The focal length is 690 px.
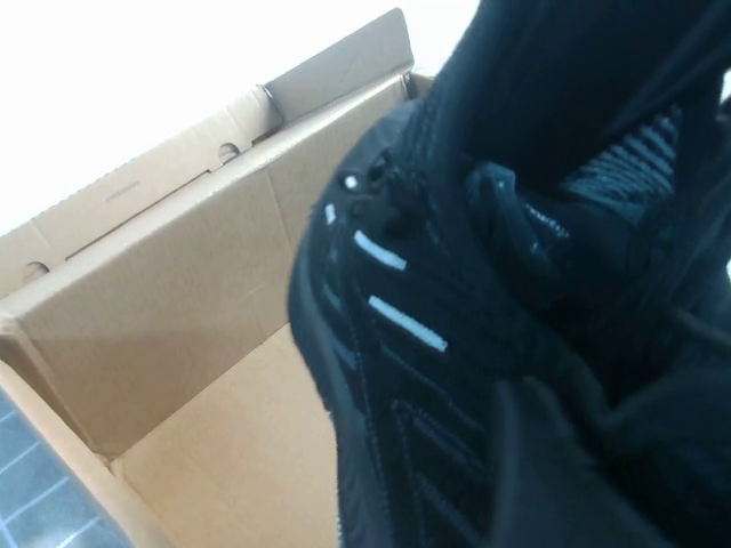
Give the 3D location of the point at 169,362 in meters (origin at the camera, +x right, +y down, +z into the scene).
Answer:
(-0.116, 0.044, 0.419)

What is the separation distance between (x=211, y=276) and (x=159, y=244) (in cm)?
4.2

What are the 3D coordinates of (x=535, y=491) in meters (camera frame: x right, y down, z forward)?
(0.018, 0.021, 0.074)

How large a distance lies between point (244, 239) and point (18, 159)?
219 mm

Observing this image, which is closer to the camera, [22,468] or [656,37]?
[656,37]

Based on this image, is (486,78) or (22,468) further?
(22,468)

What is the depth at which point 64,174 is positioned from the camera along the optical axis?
543 millimetres

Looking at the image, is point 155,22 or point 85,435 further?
point 155,22

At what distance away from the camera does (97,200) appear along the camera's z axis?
0.542 meters

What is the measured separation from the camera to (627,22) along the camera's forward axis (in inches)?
4.37

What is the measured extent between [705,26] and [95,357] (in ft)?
1.147

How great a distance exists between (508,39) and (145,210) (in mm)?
483

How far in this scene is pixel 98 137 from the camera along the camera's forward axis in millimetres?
549

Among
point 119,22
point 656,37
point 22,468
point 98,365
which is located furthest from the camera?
point 119,22

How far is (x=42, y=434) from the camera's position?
0.294m

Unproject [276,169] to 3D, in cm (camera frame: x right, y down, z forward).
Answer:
(-5.1, -7.2, 41.3)

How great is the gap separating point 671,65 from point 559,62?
0.058ft

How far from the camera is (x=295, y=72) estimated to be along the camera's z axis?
1.846 feet

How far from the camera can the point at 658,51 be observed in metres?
0.113

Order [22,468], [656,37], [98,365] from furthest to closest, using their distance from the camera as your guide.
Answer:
[22,468] → [98,365] → [656,37]

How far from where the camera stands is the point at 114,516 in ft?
0.847

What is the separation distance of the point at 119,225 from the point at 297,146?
0.698 feet

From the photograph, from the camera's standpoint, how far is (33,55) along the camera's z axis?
1.612 ft
